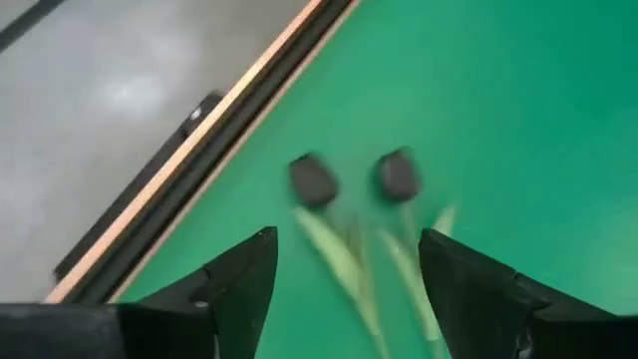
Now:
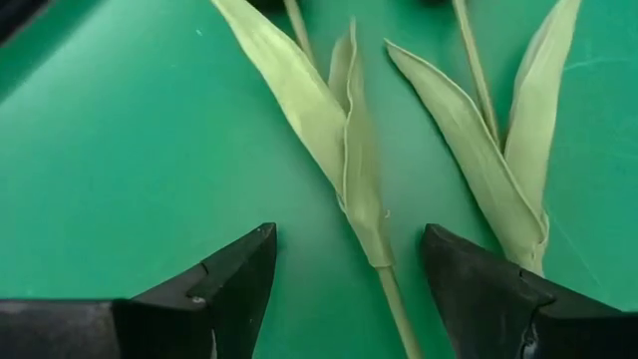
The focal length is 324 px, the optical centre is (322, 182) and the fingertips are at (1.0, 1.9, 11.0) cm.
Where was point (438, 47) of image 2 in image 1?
[395, 221]
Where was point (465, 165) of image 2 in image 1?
[409, 293]
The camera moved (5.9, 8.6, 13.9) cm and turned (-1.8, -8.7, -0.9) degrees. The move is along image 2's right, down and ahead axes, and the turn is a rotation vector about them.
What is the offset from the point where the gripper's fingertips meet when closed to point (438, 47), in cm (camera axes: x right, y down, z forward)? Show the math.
Match in image 1: (395, 221)
Lens distortion: small
Corrected for the turn = (395, 221) rotated by (1.8, 8.7, 0.9) degrees = (448, 214)
Parallax in y = 214 - 47 = 167 px
Pixels from centre = 214 - 182 = 32 px
Depth = (focal length * move down - pixels from centre * move ahead) / parallax = (324 * 8.6 - 32 * 13.9) / 167 = (2786.4 - 444.8) / 167 = 2341.6 / 167 = 14.0 cm
Right of the camera = (x - centre x) * depth / focal length = (438 - 322) * 14.0 / 324 = 5.0 cm
Down from the camera = (y - centre y) * depth / focal length = (47 - 182) * 14.0 / 324 = -5.8 cm
Offset = (right, down, depth) - fingertips = (5.0, -5.8, 14.0) - (1.0, 1.9, 11.0) = (4.0, -7.7, 3.0) cm
Between the fingers? no
